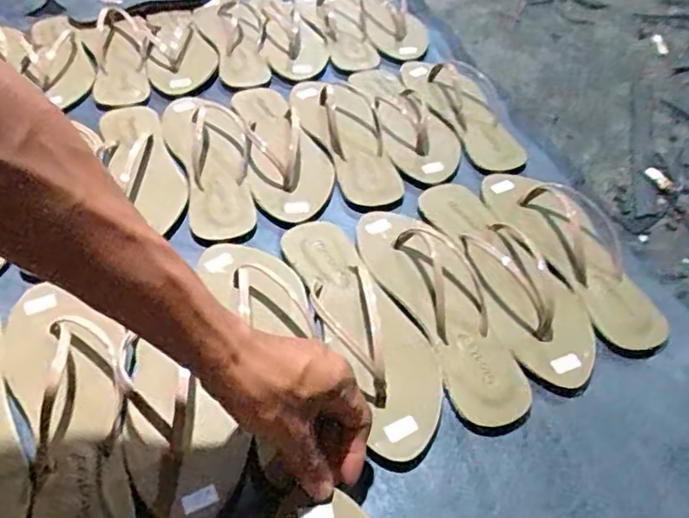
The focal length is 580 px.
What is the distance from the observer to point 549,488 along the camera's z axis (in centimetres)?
44.8

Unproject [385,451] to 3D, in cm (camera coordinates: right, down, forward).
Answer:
(3.1, 14.4, 44.0)

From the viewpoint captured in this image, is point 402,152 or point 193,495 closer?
point 193,495

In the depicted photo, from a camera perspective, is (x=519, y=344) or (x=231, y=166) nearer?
(x=519, y=344)

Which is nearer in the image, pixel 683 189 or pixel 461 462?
pixel 461 462

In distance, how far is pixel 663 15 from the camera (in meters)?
0.911

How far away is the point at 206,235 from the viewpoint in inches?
22.37

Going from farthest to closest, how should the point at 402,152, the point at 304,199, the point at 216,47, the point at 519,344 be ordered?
the point at 216,47, the point at 402,152, the point at 304,199, the point at 519,344

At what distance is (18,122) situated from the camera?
0.913 feet

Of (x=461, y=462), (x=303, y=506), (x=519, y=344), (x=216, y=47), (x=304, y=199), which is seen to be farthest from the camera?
(x=216, y=47)

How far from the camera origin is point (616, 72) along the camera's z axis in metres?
0.878

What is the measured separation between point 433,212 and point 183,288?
0.338 metres

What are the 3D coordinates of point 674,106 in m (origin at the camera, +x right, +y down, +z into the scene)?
(0.449, -0.207, 0.792)

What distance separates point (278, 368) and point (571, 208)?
388mm

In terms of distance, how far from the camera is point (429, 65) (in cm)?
78.2

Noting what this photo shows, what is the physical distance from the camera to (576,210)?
60.8 cm

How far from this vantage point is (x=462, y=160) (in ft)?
2.193

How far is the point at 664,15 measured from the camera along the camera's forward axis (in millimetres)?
912

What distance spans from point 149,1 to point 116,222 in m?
0.716

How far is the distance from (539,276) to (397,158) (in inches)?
8.35

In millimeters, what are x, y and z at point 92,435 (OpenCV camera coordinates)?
(-189, 132, 434)

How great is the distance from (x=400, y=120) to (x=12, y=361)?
1.544 feet

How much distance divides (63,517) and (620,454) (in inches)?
16.46
